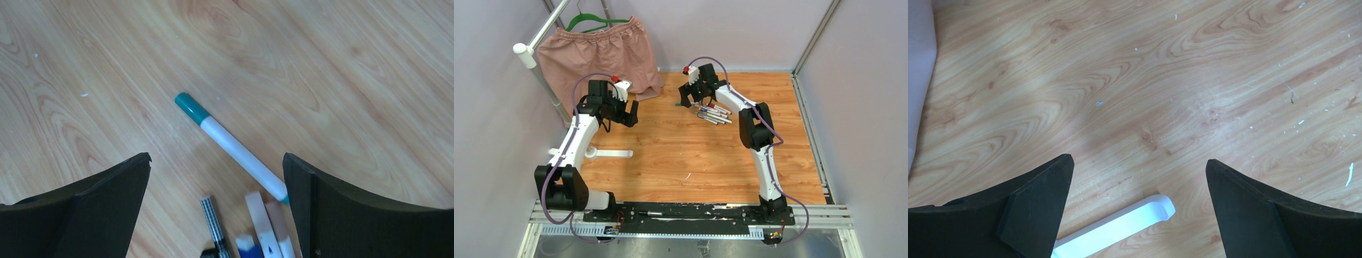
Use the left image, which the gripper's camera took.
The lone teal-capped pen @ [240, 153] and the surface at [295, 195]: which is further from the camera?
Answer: the lone teal-capped pen @ [240, 153]
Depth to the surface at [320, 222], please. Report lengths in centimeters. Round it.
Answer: approximately 9 centimeters
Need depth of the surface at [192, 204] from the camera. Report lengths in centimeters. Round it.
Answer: approximately 20 centimeters
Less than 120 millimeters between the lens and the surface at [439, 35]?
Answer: no
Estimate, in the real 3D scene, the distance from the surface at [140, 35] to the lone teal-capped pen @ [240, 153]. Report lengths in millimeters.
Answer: approximately 136 millimeters
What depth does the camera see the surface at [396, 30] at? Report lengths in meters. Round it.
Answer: approximately 0.17 meters
